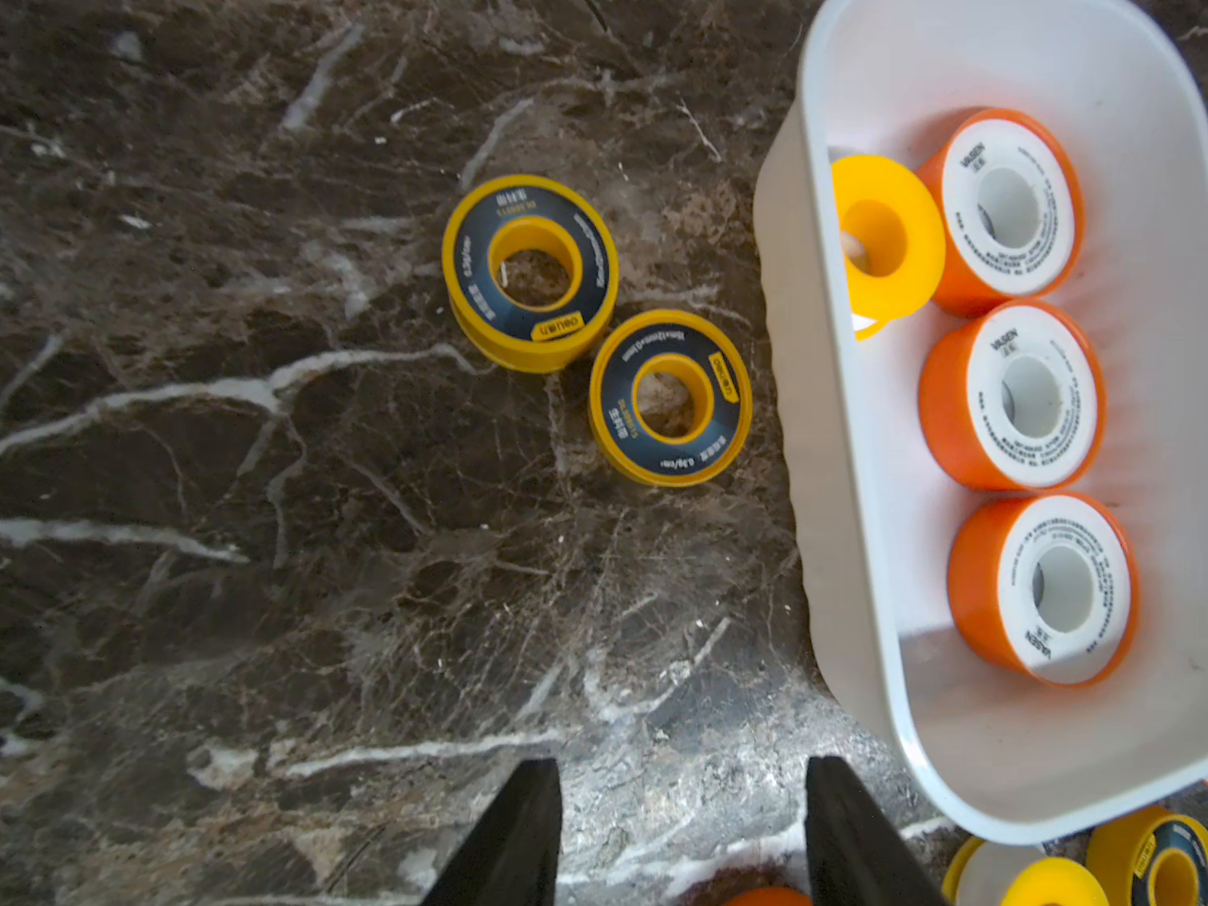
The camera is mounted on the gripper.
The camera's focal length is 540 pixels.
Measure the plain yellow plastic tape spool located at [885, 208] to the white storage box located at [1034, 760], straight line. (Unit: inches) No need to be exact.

About 7 inches.

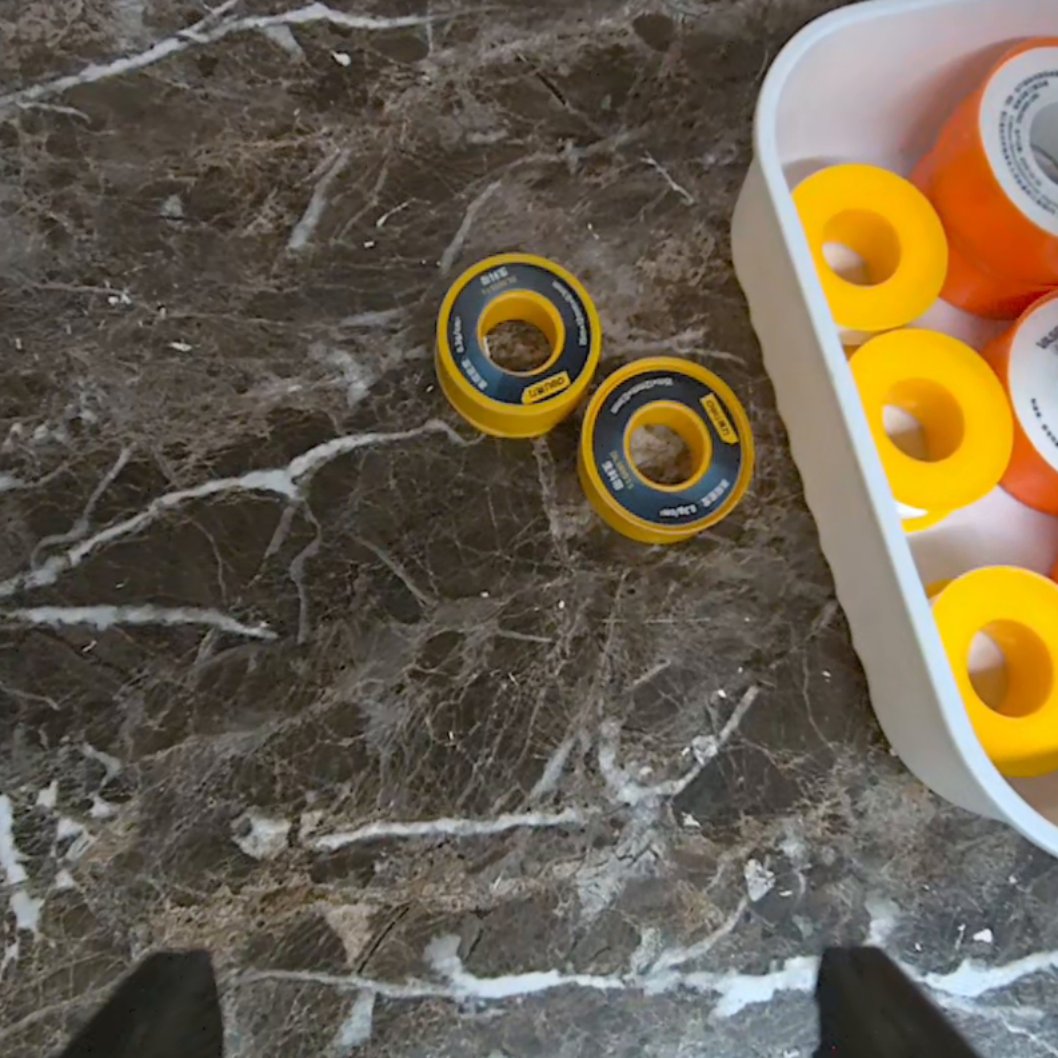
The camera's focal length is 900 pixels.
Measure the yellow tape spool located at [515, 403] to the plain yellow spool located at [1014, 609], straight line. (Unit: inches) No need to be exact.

About 6 inches.

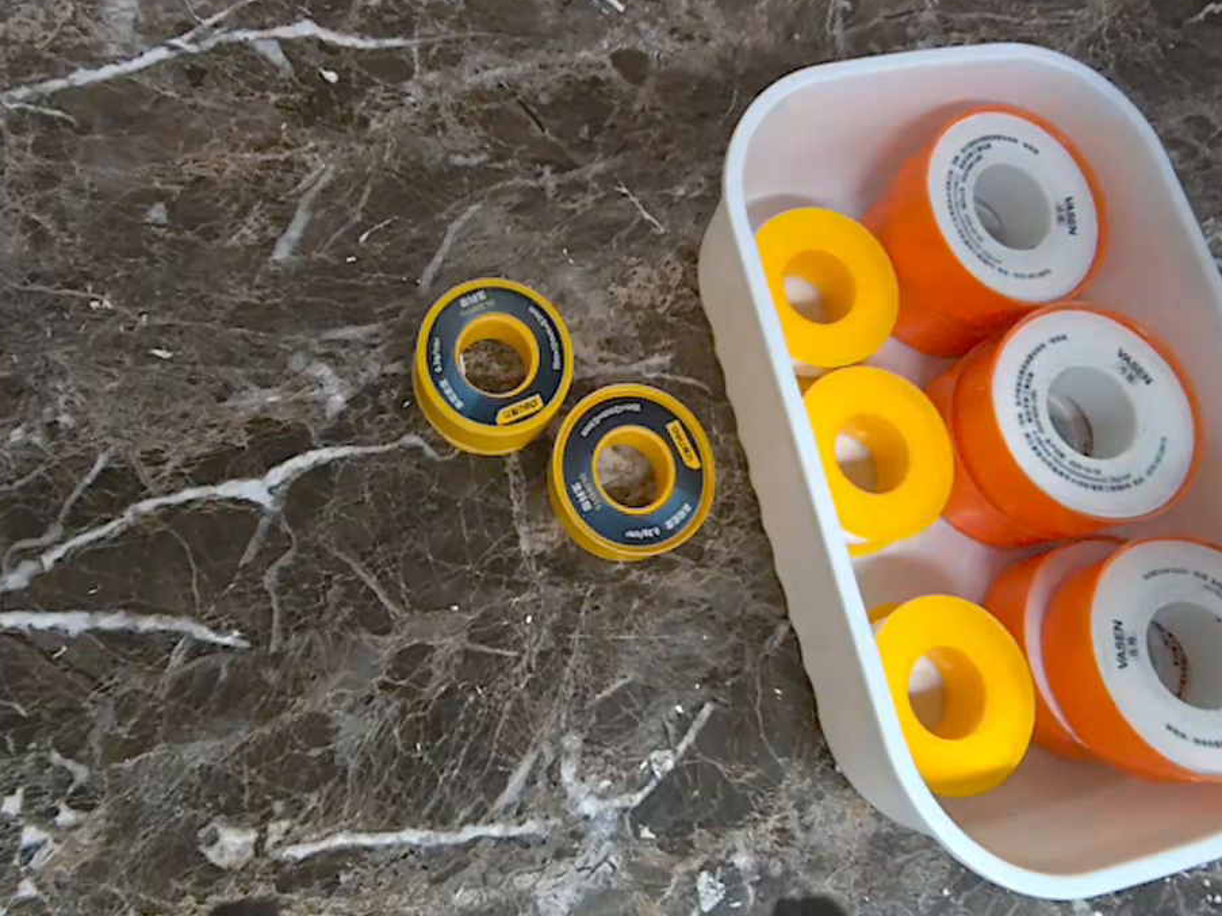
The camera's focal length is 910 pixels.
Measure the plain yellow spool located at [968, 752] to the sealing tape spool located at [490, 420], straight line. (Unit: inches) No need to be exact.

About 7 inches.

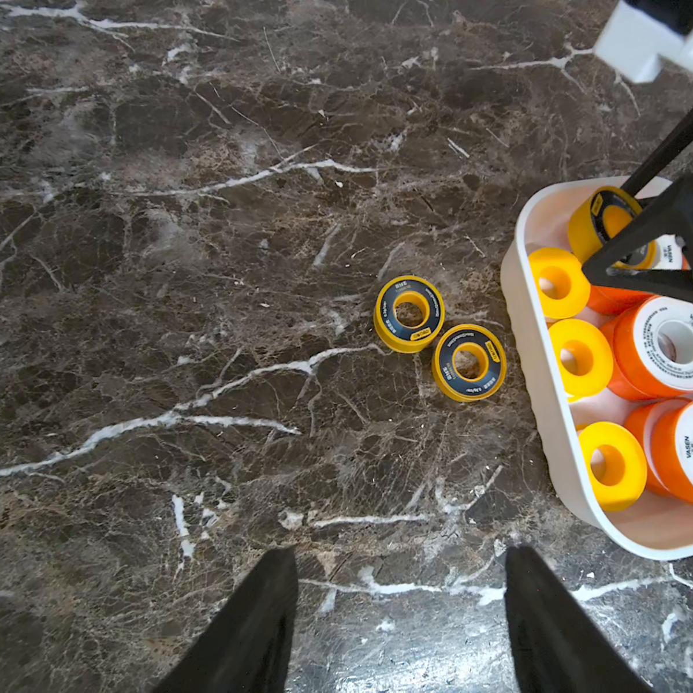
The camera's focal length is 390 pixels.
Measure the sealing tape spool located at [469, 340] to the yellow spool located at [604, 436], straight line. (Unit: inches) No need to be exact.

About 5 inches.

